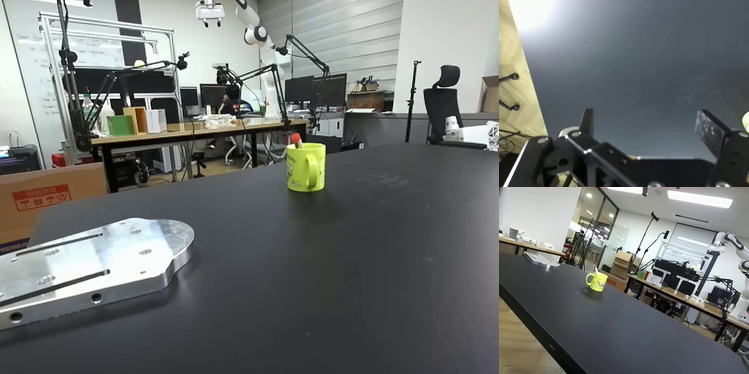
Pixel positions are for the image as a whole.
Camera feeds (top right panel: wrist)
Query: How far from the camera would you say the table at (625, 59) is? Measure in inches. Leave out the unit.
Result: 23.7
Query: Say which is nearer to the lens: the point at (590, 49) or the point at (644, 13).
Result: point at (644, 13)
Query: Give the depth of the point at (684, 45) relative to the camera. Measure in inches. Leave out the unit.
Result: 21.5
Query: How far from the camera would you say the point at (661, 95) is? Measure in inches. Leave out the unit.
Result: 25.3
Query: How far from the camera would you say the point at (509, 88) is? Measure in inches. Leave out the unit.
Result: 71.7
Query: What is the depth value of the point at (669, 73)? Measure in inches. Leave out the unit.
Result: 23.5
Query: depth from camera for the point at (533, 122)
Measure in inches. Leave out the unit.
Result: 78.9
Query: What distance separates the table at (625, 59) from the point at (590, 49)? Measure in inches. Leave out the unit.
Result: 4.6
